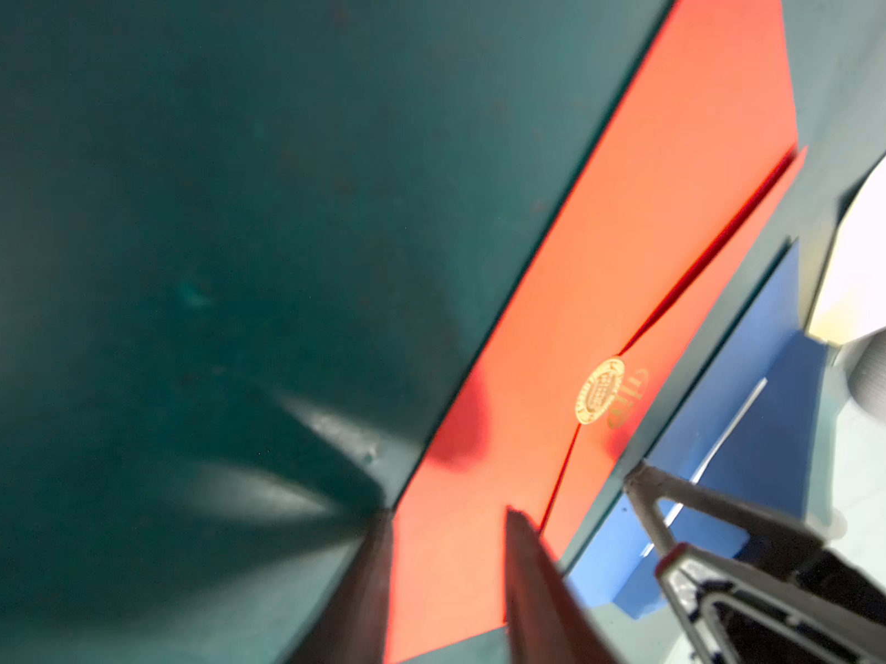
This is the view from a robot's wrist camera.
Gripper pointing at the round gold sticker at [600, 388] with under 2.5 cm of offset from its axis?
nope

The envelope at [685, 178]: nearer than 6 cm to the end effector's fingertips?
nope

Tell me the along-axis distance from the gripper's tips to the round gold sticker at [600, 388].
44 mm or so.

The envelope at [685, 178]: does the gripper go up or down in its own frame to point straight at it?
It's up in the gripper's frame.

